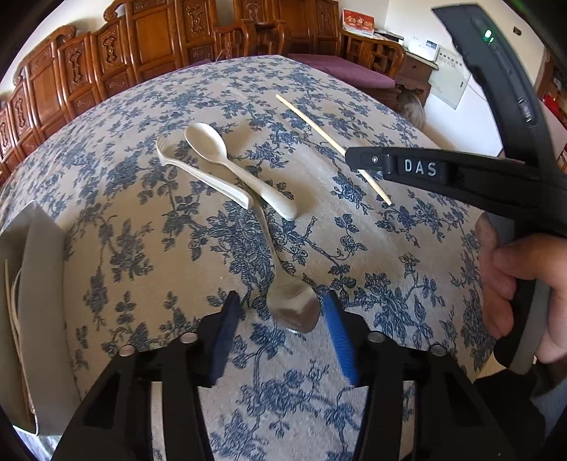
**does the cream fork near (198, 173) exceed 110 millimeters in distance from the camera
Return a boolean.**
True

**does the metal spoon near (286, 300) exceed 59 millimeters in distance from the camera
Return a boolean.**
True

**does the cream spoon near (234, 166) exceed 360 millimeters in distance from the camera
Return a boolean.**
False

